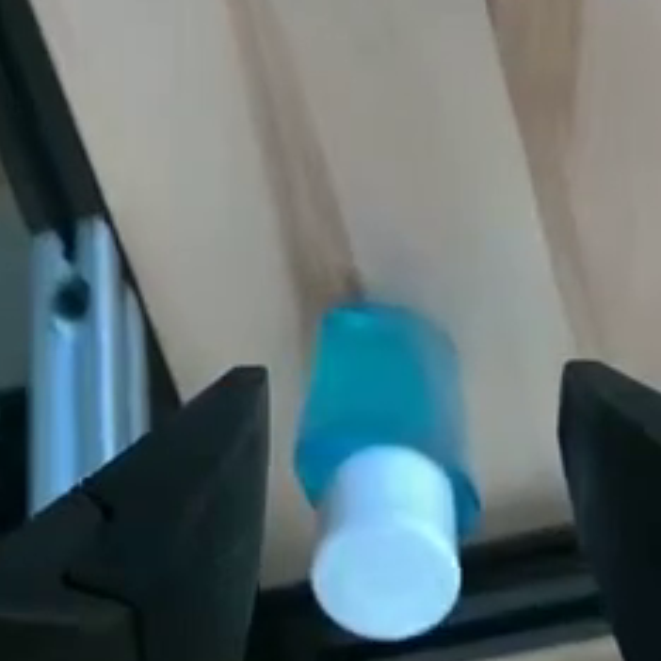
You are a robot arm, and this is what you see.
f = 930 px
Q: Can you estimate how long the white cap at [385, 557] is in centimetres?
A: 3.2
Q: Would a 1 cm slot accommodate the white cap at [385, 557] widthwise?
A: Nope.
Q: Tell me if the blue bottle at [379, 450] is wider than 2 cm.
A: Yep.
